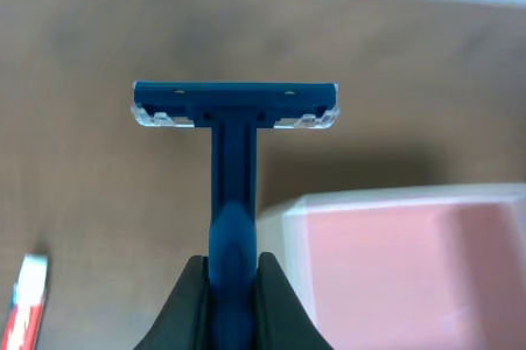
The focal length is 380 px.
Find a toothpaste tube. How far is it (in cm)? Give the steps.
Pixel: (28, 298)
Endpoints: (13, 300), (43, 307)
Size in the image = √((43 - 13)² + (307 - 300)²) = 31 px
Physical size ≈ 2.3 cm
Depth = focal length · physical size / size in the image = 380 · 2.3 / 31 = 28.2 cm
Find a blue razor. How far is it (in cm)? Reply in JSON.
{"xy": [233, 109], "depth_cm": 8.3}
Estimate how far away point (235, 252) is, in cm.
7.6
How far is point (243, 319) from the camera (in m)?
0.074
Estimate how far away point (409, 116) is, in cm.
39.3
